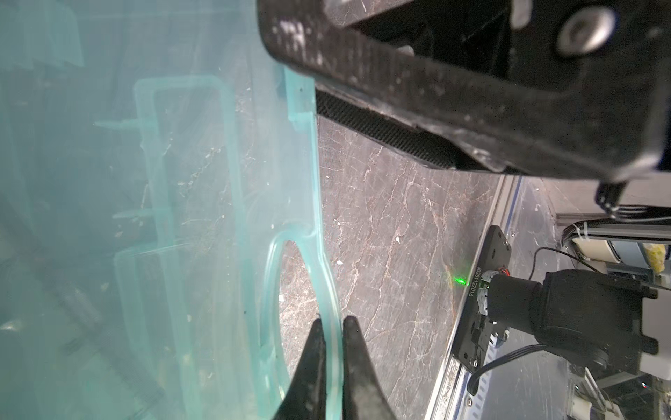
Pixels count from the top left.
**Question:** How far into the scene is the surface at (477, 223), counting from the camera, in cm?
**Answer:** Depth: 35.6cm.

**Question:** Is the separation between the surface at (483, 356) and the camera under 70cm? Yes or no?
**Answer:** yes

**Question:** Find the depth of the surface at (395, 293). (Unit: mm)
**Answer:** About 253mm.

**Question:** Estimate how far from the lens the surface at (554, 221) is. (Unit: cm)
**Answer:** Close to 53.4cm.

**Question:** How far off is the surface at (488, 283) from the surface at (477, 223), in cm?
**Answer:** 8.1cm or so.

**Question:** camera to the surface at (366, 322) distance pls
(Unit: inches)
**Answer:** I'd estimate 9.0in.

